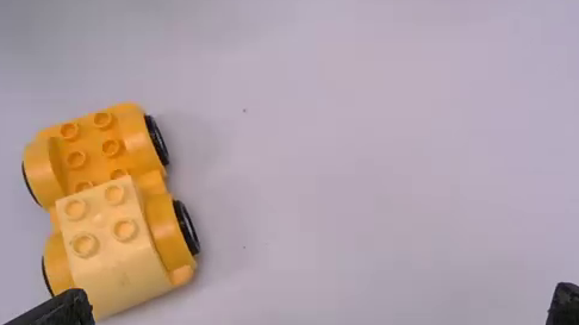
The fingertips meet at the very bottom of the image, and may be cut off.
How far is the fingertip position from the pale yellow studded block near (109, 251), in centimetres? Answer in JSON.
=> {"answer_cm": 12.4}
